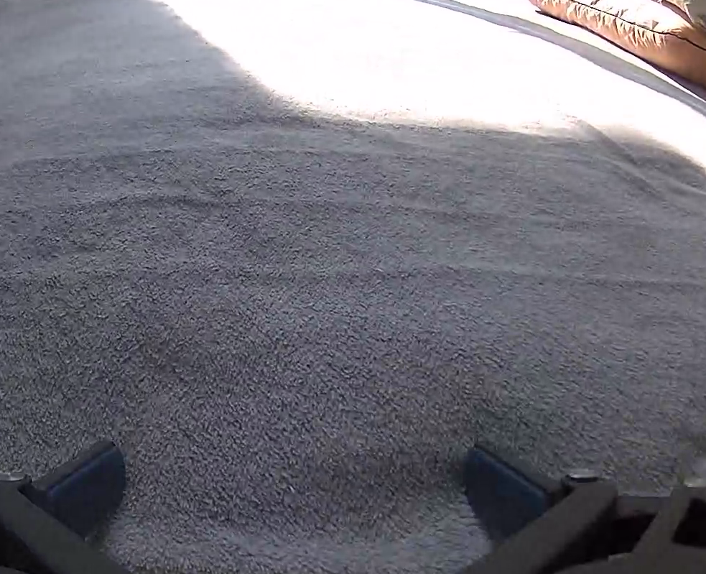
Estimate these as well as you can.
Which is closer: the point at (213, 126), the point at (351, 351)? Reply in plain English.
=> Closer: the point at (351, 351)
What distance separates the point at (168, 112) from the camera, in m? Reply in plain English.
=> Depth: 0.343 meters.
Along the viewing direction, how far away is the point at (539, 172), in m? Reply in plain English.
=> About 0.316 meters from the camera.
